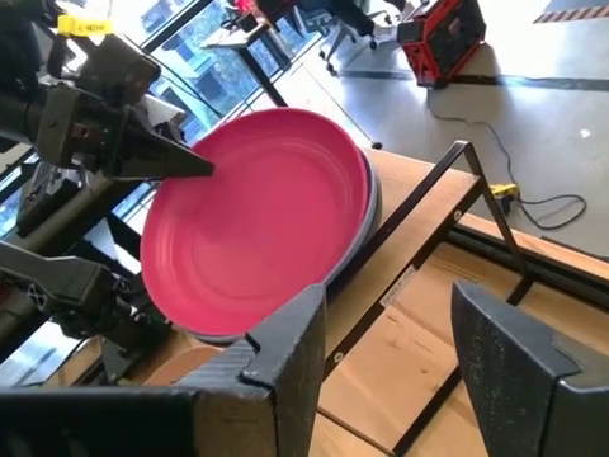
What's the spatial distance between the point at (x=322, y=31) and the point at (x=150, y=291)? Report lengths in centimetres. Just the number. 374.1
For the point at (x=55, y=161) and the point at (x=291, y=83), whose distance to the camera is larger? point at (x=291, y=83)
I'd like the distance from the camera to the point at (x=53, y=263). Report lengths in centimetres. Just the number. 57.8
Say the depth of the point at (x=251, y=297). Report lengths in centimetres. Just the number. 32.2
